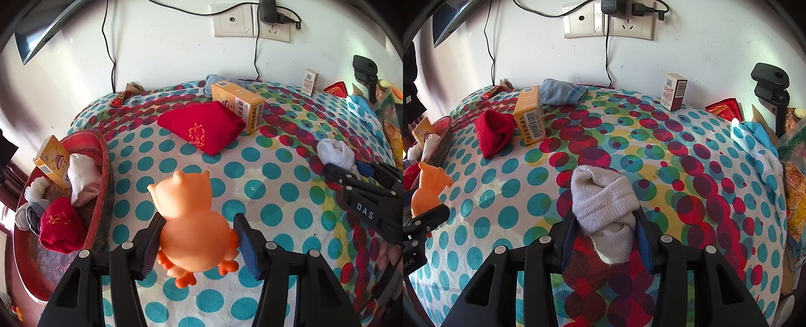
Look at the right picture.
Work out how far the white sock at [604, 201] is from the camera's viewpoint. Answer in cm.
approximately 9.7 centimeters
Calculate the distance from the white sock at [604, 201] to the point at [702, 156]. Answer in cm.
approximately 15.0 centimeters
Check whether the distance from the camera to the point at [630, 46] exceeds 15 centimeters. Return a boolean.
true
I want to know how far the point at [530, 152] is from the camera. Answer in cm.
approximately 17.6 centimeters
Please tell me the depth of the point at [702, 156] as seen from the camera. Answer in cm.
approximately 17.0 centimeters
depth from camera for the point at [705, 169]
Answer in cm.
approximately 15.7 centimeters
